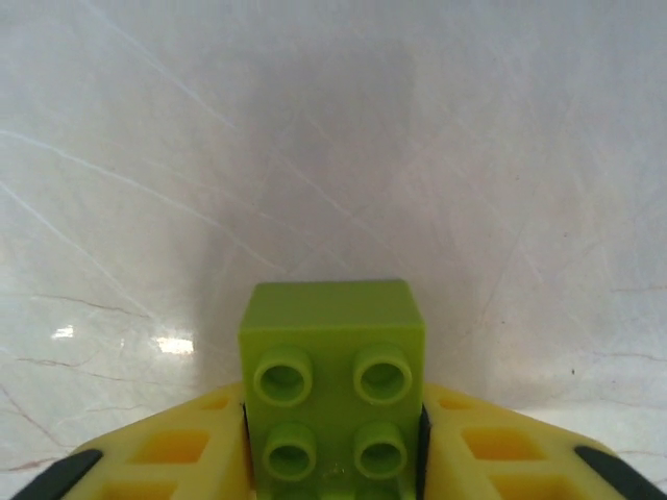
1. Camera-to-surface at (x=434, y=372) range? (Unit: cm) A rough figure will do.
9
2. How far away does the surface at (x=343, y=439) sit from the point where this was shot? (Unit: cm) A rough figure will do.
7
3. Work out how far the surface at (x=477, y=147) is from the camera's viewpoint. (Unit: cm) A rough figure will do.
8
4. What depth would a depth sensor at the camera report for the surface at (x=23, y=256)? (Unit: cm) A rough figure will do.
8
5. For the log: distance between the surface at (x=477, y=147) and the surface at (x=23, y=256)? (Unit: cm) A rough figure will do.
9
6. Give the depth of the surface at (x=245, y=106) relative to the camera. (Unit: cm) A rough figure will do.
7
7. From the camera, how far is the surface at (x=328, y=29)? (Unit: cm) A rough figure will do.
7
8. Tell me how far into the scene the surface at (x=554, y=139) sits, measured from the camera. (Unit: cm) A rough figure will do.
8
